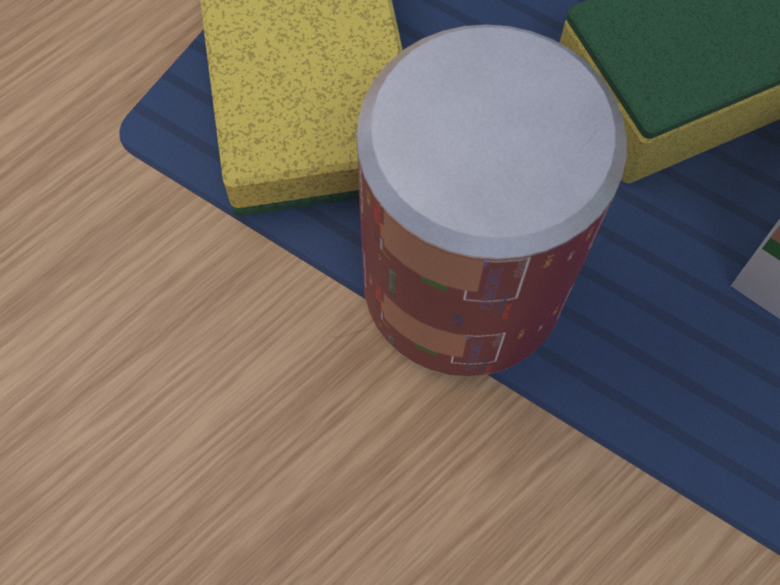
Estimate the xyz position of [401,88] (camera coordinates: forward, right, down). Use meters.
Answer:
(0.271, 0.003, -0.056)

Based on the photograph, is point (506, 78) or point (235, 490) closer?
point (506, 78)

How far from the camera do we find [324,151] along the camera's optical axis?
0.359 meters

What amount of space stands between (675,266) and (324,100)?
146 mm

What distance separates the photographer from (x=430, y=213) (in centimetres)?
25.6

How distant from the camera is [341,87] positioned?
370 mm

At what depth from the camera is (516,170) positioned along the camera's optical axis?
0.858 ft

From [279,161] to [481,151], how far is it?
0.375ft

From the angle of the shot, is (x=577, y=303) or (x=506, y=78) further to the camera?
(x=577, y=303)

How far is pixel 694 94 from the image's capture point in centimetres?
35.4

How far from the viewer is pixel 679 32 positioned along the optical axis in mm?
364

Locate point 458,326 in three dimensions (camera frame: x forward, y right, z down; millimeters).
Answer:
(304, 21, 10)

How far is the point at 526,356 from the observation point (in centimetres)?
35.0

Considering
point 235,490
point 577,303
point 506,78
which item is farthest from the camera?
point 577,303

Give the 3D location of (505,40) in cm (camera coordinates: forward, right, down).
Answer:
(27.7, 3.2, -7.1)

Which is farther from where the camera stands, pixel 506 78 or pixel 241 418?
pixel 241 418

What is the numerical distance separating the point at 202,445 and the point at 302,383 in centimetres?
4.1

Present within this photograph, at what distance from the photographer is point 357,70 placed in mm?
373

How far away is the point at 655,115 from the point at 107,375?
21.7 cm

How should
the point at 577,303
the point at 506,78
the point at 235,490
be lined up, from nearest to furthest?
the point at 506,78
the point at 235,490
the point at 577,303

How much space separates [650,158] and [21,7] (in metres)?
0.266

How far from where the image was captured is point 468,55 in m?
0.275
